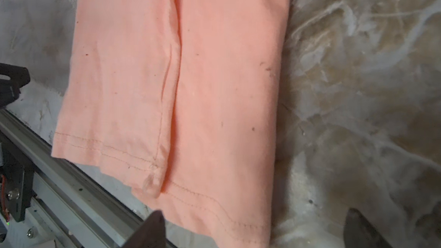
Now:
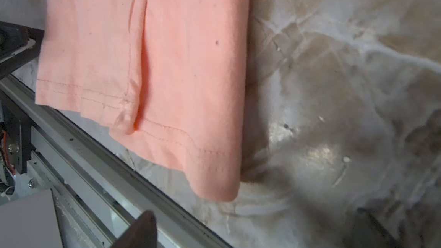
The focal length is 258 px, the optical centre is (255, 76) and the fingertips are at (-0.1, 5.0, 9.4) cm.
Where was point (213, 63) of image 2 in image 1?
[249, 146]
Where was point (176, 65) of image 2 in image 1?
[207, 137]
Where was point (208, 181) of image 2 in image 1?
out of view
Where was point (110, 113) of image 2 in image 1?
[136, 174]
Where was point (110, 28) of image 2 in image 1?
[140, 94]
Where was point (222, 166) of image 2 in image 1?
[255, 238]
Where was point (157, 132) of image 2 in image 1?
[185, 197]
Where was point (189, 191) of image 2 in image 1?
out of view
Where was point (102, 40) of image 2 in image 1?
[129, 102]
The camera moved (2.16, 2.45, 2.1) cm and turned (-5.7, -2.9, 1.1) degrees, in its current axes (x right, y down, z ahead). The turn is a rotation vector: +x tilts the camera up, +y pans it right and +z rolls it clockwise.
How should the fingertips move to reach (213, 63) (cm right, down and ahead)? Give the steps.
Same point in image 1: (249, 146)
Lens distortion: small, but non-square pixels can throw off triangulation
Depth ≈ 10.9 cm
Right of the camera = (x - centre x) × depth / focal length = (213 - 255) × 10.9 / 258 = -1.8 cm
Down from the camera = (y - centre y) × depth / focal length = (63 - 76) × 10.9 / 258 = -0.5 cm
Offset = (right, down, depth) - fingertips = (-1.8, -0.5, 10.9) - (-0.1, 5.0, 9.4) = (-1.7, -5.5, 1.5) cm
If I closed now, would that point be between the fingertips? no
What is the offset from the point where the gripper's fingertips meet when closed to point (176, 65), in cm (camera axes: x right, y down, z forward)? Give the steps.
Same point in image 1: (207, 137)
Lens distortion: small
Corrected for the turn = (207, 137) rotated by (5.7, 2.9, -1.1) degrees = (222, 111)
Shift in x = 222 - 176 = 46 px
Pixels from centre = 222 - 255 = -33 px
Depth = (focal length × move right - pixels from centre × move ahead) / shift = (258 × 2.16 - (-33) × 2.1) / 46 = (557.28 - (-69.3)) / 46 = 626.58 / 46 = 13.6 cm
Right of the camera = (x - centre x) × depth / focal length = (176 - 255) × 13.6 / 258 = -4.2 cm
Down from the camera = (y - centre y) × depth / focal length = (65 - 76) × 13.6 / 258 = -0.6 cm
Offset = (right, down, depth) - fingertips = (-4.2, -0.6, 13.6) - (-0.1, 5.0, 9.4) = (-4.1, -5.6, 4.2) cm
If I closed now, would that point be between the fingertips? no
